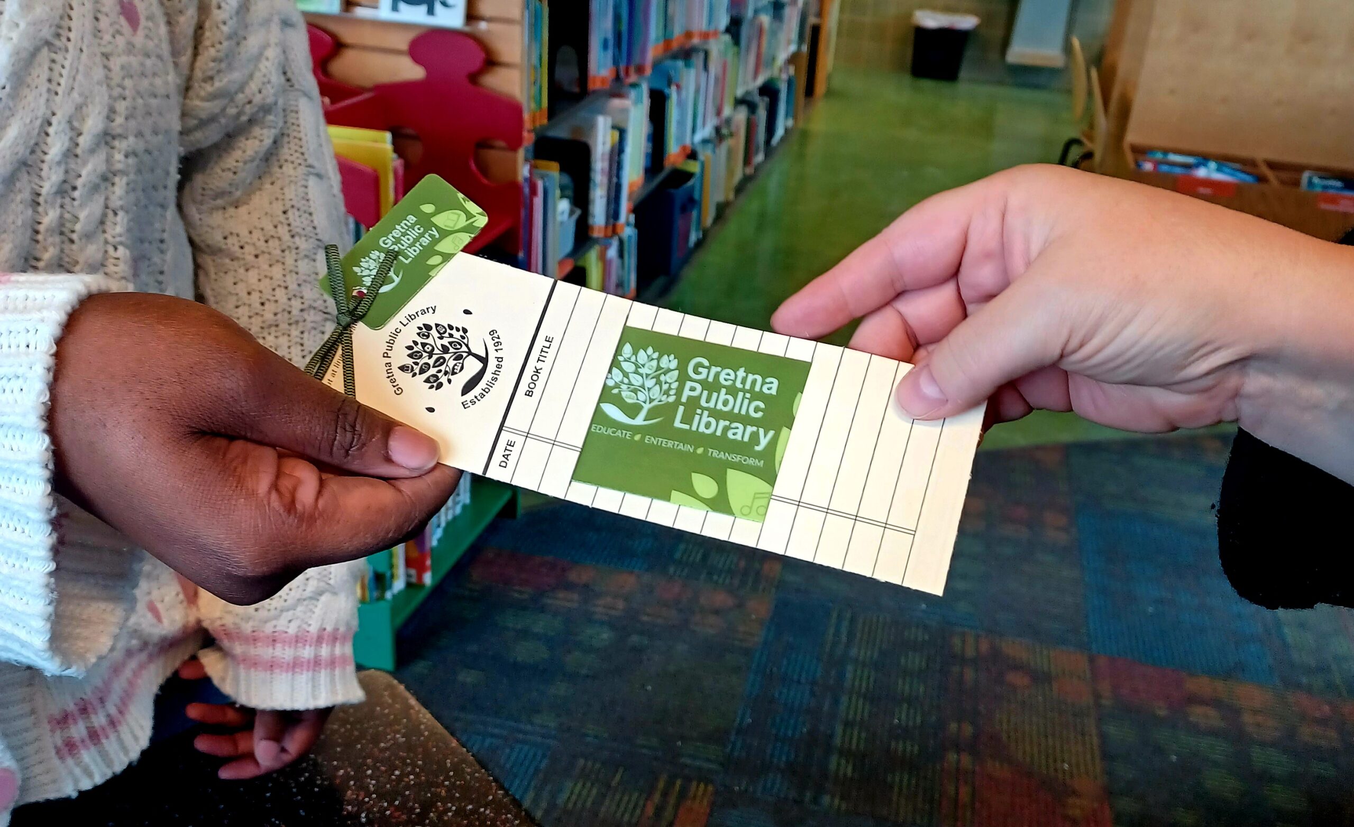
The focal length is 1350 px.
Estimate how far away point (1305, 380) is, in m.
0.373
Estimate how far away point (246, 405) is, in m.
0.316
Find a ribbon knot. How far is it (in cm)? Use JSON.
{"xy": [346, 317], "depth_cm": 36.0}
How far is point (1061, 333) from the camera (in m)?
0.364
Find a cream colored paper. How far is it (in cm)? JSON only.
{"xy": [557, 394], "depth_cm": 36.2}
